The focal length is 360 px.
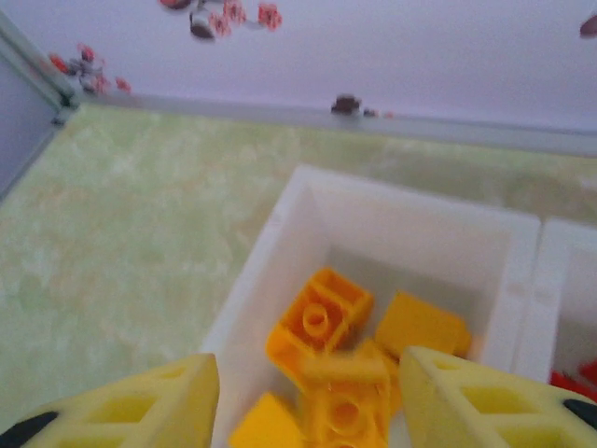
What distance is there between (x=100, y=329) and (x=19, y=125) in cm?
34.7

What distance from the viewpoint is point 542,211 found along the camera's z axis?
0.235 meters

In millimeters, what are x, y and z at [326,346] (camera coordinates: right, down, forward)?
(13, 63, 186)

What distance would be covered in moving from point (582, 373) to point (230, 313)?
181 millimetres

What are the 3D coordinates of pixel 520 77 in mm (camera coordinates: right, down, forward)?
(156, -104, 255)

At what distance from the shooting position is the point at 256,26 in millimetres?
298

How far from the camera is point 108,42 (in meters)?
0.381

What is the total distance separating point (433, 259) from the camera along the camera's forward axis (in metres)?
0.204

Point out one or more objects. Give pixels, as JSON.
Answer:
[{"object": "blurred yellow brick", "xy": [350, 392]}]

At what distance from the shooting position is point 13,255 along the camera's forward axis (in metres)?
0.337

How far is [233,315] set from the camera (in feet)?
0.554

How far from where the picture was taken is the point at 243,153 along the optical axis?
328mm

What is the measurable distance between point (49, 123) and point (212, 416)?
0.536m

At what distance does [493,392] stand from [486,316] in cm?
9.6

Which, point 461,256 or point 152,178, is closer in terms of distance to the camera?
point 461,256

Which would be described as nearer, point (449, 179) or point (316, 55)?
point (449, 179)

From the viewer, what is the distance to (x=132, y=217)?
1.062 feet
